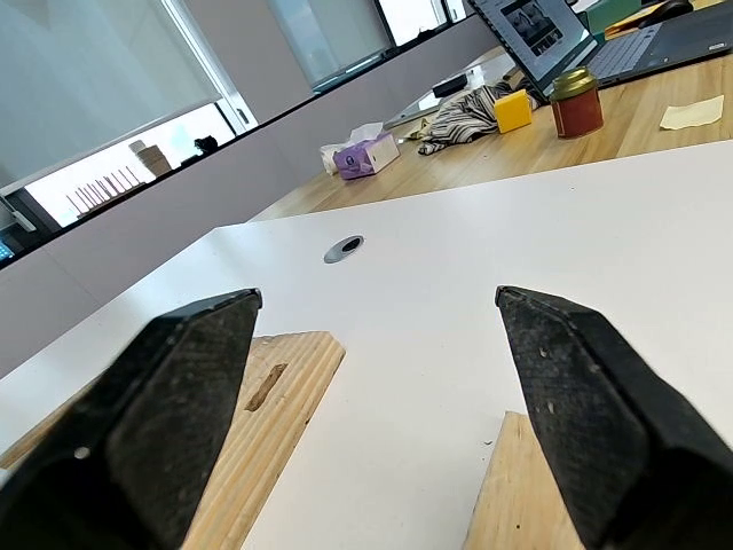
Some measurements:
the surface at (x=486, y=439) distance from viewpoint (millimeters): 162
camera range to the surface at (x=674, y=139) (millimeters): 307
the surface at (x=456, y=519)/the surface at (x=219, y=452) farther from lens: surface at (x=456, y=519)
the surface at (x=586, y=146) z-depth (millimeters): 379
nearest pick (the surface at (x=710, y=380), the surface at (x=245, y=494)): surface at (x=710, y=380)
